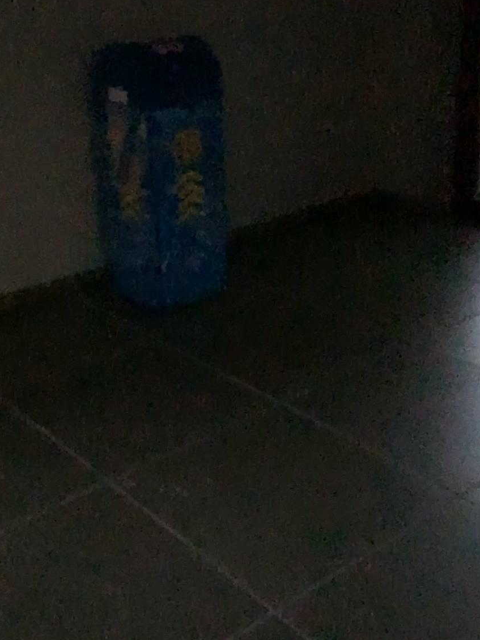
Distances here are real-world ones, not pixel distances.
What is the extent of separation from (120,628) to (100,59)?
87.7 inches

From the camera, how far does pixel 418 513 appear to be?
2.45 m

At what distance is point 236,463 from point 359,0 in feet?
9.74

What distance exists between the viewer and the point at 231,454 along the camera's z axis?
9.07ft

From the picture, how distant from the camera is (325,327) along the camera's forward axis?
11.7 ft

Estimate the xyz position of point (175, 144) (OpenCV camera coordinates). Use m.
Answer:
(-0.25, -0.69, 3.58)

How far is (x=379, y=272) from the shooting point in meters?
4.08

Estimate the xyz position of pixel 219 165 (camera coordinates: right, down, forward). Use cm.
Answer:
(-9, -64, 378)

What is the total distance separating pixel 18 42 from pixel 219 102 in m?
0.98

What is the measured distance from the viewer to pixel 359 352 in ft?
11.0

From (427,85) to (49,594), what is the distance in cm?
340

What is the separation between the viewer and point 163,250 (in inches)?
146

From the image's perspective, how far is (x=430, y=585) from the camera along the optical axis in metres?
2.18

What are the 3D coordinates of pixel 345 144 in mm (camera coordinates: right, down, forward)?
(577, -954, 4935)

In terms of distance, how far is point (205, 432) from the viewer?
2.88 metres

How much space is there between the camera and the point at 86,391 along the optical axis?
317 centimetres
